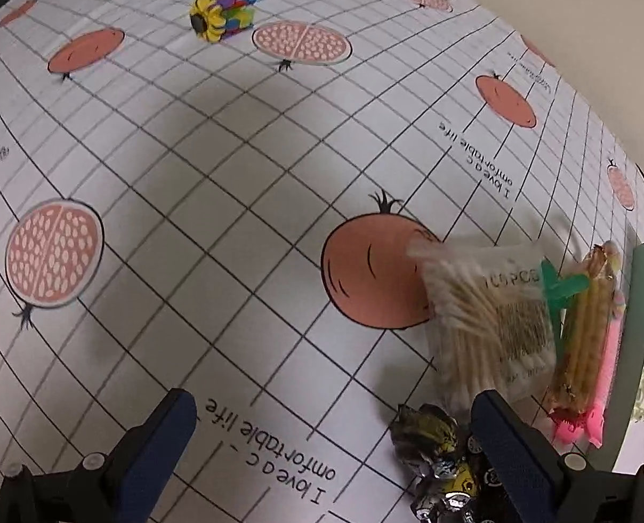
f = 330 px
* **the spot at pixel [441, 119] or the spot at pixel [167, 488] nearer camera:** the spot at pixel [167, 488]
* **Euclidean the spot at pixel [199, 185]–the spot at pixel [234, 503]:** 15.2 cm
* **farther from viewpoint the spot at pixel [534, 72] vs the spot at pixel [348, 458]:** the spot at pixel [534, 72]
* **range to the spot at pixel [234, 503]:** 11.2 cm
